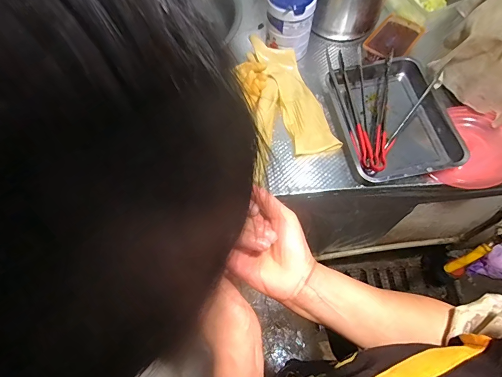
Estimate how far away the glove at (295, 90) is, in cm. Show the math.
Opposite edges: (251, 35), (314, 154)
True size: about 35.8 cm
Size in pixels = sqrt((314 - 251)^2 + (154 - 35)^2) = 135 px
Focal length: about 340 px
Depth = focal length * true size / size in pixels = 340 * 35.8 / 135 = 90.2 cm
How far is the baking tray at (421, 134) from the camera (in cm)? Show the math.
Opposite edges: (327, 54), (467, 160)
True size: about 43.9 cm
Size in pixels = sqrt((467 - 327)^2 + (160 - 54)^2) = 176 px
Depth = focal length * true size / size in pixels = 340 * 43.9 / 176 = 84.8 cm
